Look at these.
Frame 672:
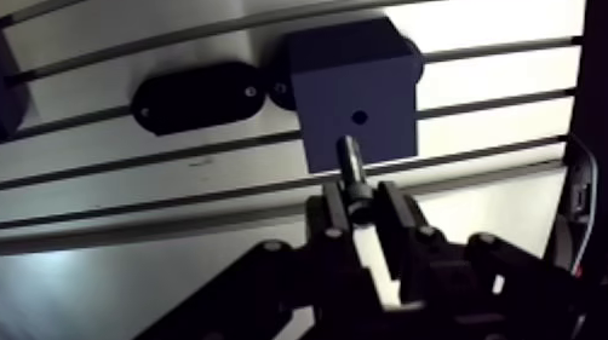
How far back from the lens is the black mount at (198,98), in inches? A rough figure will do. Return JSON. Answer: {"value_in": 13}
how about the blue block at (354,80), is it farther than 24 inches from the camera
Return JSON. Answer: {"value": false}
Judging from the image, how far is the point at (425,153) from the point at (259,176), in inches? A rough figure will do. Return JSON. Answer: {"value_in": 6}
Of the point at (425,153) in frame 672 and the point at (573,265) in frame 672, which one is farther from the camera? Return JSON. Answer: {"value": "point at (573,265) in frame 672"}
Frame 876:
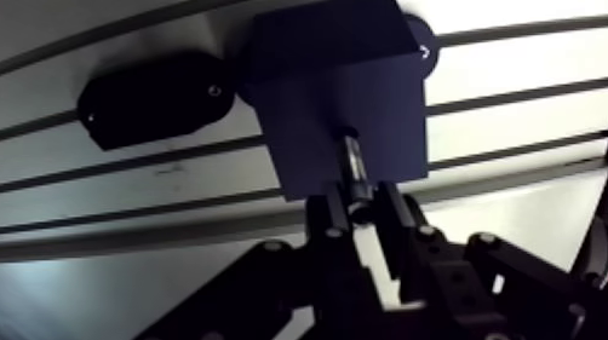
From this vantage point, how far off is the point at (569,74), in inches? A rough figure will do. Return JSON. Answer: {"value_in": 11}
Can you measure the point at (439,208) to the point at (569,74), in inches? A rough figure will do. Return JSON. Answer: {"value_in": 5}
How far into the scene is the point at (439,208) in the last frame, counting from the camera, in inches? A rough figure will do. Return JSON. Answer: {"value_in": 13}
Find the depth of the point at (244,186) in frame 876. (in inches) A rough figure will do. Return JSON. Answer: {"value_in": 13}
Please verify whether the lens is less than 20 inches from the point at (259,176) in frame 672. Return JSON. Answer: {"value": true}
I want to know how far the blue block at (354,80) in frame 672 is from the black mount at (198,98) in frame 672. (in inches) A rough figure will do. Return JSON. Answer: {"value_in": 5}
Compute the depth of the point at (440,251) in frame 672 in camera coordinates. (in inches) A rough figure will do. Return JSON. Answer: {"value_in": 5}
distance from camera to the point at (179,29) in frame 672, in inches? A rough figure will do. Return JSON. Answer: {"value_in": 13}
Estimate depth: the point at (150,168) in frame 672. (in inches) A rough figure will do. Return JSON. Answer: {"value_in": 15}
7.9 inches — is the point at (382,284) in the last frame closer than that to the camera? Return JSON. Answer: {"value": false}
